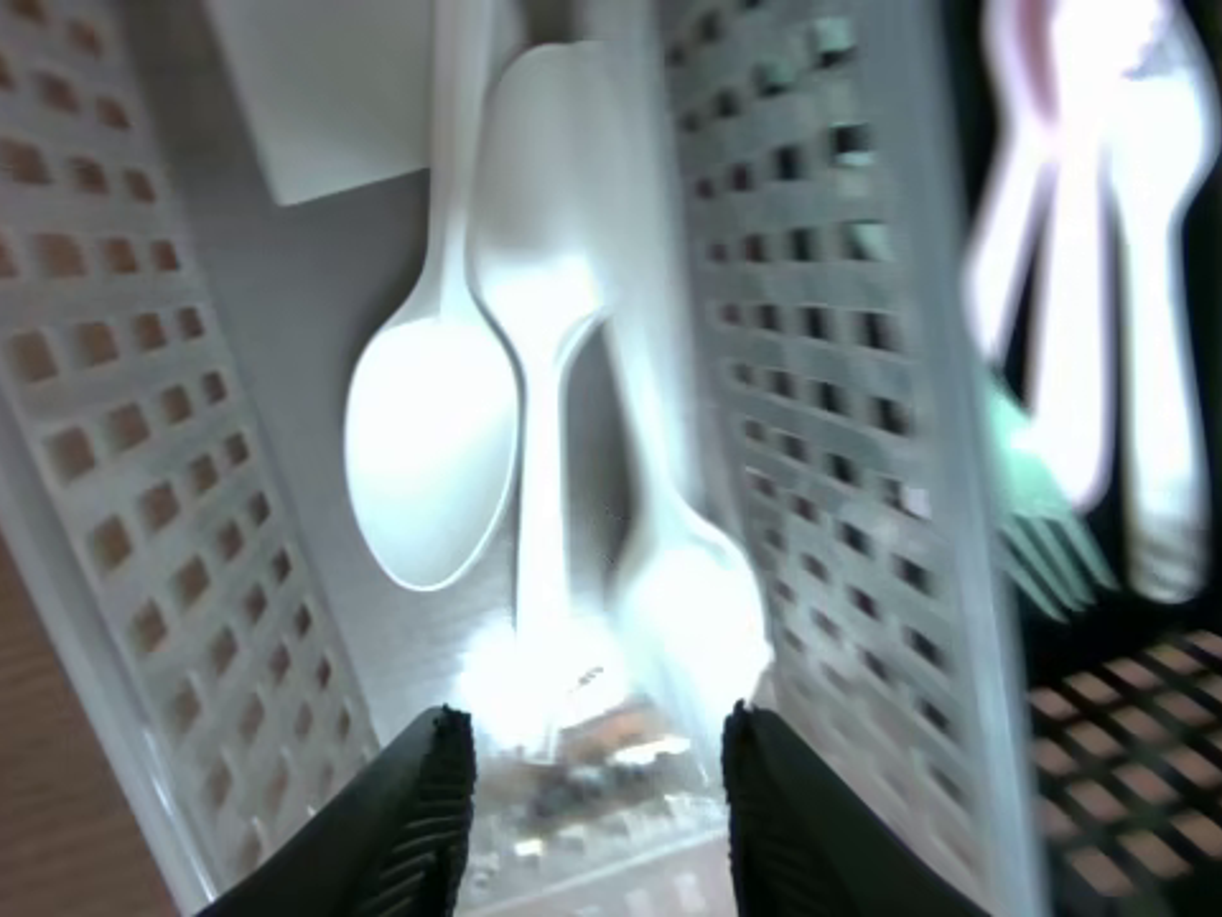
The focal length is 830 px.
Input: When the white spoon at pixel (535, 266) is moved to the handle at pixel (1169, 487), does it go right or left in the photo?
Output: right
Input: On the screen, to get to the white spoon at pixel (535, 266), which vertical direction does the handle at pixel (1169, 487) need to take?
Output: up
